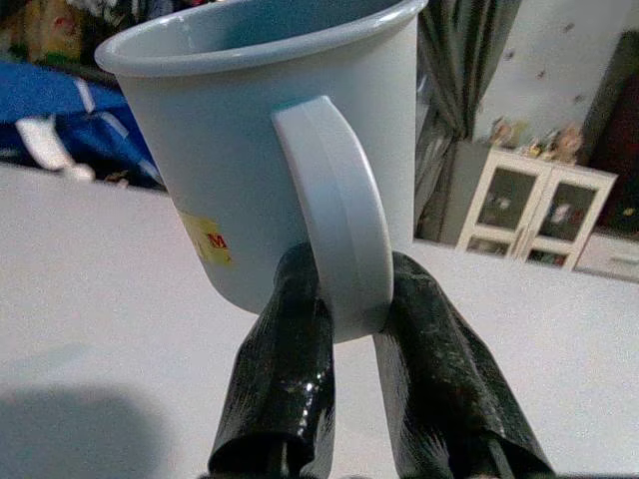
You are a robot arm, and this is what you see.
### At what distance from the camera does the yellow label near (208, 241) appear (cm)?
11.7 cm.

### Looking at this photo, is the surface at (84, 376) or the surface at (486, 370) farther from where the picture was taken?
The surface at (84, 376).

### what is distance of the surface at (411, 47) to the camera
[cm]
10.0 cm.

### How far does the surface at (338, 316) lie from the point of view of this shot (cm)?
7.3 cm.

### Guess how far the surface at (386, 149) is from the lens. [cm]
10.3 cm.

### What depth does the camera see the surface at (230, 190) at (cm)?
9.7 cm.

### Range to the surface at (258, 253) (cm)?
10.9 cm.

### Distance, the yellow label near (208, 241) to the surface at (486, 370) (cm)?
8.2 cm.

